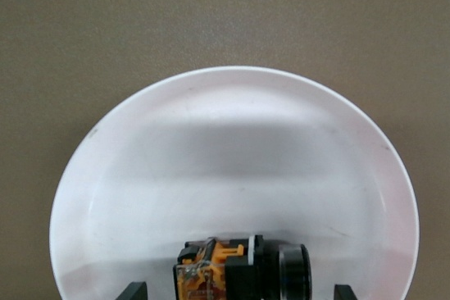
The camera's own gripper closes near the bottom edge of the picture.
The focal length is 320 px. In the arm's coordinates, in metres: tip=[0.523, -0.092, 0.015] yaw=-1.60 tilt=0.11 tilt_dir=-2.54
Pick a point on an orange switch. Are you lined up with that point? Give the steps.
Orange switch: pixel (242, 287)
Going straight down, the gripper lands at: (243, 292)
Gap right in the image ≈ -0.001 m
Gap up in the image ≈ 0.009 m
Image right, in the arm's axes = (cos(yaw), sin(yaw)) = (cos(-1.60), sin(-1.60)) = (-0.029, -1.000)
Image up, in the arm's axes = (-sin(yaw), cos(yaw)) = (1.000, -0.029)
Move = gap right × image right + gap up × image up = -0.001 × (-0.029, -1.000) + 0.009 × (1.000, -0.029) = (0.009, 0.001) m
New position = tip + move = (0.523, -0.092) + (0.009, 0.001) = (0.532, -0.091) m
Distance to move = √(0.009² + 0.001²) = 0.009 m
Lined up (within 0.02 m)? 0.009 < 0.02, so yes
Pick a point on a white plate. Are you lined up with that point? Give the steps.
White plate: pixel (230, 159)
Going straight down, the gripper lands at: (243, 292)
Gap right in the image ≈ -0.005 m
Gap up in the image ≈ 0.067 m
Image right, in the arm's axes = (cos(yaw), sin(yaw)) = (cos(-1.60), sin(-1.60)) = (-0.029, -1.000)
Image up, in the arm's axes = (-sin(yaw), cos(yaw)) = (1.000, -0.029)
Move = gap right × image right + gap up × image up = -0.005 × (-0.029, -1.000) + 0.067 × (1.000, -0.029) = (0.067, 0.003) m
New position = tip + move = (0.523, -0.092) + (0.067, 0.003) = (0.590, -0.089) m
Distance to move = √(0.067² + 0.003²) = 0.067 m
Lined up (within 0.02 m)? 0.067 ≥ 0.02, so no
